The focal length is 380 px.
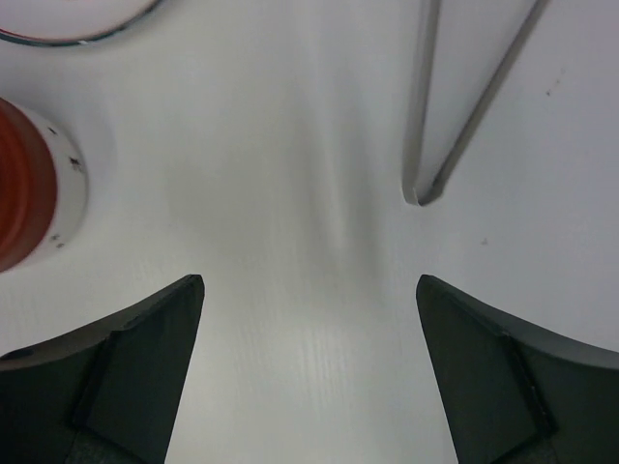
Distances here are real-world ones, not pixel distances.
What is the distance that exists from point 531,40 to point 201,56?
0.240m

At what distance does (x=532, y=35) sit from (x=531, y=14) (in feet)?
0.048

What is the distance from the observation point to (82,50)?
0.850 ft

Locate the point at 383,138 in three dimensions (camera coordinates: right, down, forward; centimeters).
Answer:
(5.1, -7.1, 27.5)

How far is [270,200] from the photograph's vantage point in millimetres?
274

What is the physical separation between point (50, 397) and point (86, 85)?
0.863 feet

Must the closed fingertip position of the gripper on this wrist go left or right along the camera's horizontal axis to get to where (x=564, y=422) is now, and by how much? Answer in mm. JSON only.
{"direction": "right", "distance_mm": 45}

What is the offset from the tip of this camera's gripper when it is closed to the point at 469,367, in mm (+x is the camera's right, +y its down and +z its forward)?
(45, 17, -46)

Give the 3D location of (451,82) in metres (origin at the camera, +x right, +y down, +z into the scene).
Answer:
(0.101, -0.112, 0.275)

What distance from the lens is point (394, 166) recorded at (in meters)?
0.277

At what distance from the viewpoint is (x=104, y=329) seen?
9.3 cm

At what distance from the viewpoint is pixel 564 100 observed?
281 millimetres

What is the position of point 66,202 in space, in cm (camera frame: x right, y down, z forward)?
(-15.8, -2.2, 24.0)

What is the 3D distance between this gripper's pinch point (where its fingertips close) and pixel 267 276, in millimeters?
133

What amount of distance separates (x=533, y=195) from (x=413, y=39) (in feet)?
0.482

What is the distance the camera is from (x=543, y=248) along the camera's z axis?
0.289m

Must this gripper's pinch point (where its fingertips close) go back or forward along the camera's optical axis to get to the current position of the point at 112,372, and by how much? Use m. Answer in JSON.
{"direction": "back", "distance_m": 0.066}

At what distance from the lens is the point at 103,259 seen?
27.1 cm

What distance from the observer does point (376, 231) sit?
0.920 feet

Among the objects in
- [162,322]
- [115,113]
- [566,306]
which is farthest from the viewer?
[566,306]

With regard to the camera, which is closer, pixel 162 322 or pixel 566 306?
pixel 162 322

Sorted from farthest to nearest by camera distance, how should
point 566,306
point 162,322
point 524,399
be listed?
point 566,306, point 162,322, point 524,399

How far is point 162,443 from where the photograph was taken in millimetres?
111

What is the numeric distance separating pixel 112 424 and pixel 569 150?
1.082ft

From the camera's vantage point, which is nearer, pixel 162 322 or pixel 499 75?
pixel 162 322

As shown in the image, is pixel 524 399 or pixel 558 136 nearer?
pixel 524 399

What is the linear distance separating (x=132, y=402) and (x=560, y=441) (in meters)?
0.093
